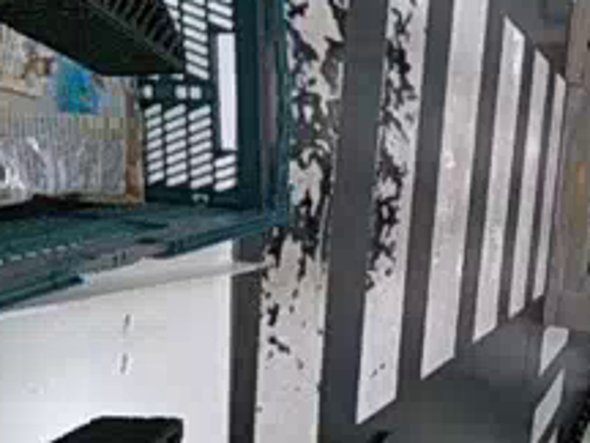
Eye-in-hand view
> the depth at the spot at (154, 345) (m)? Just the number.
0.60
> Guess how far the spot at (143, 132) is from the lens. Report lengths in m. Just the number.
0.55
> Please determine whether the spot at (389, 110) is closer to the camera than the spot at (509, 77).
yes
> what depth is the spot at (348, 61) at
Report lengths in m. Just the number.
2.26
